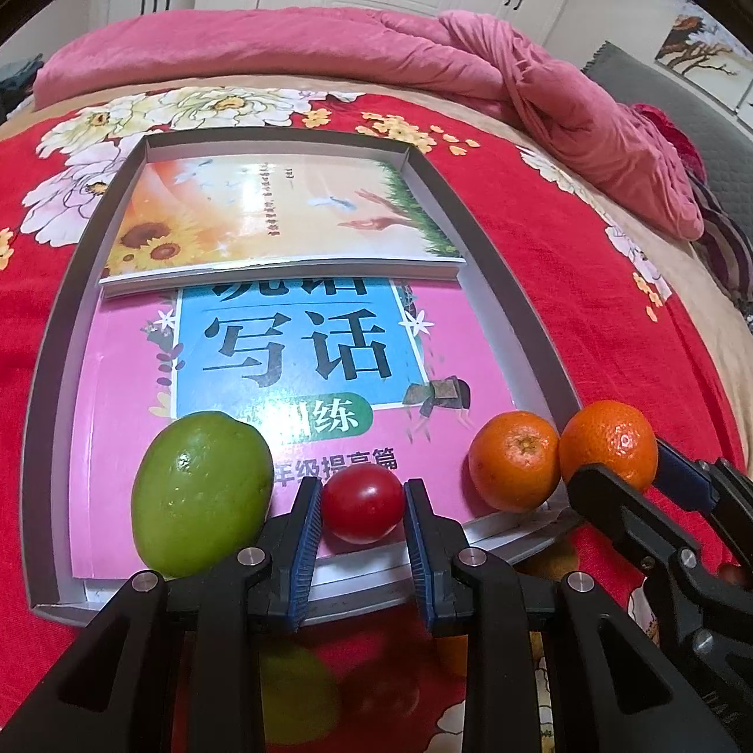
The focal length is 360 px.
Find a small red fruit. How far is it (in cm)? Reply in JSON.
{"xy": [361, 500], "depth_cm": 10.7}
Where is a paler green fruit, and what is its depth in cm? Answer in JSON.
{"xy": [204, 479], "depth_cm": 8.8}
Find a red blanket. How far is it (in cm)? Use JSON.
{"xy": [616, 320], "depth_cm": 24.1}
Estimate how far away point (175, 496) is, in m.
0.083
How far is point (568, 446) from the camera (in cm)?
11.8
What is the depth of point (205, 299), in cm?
15.7
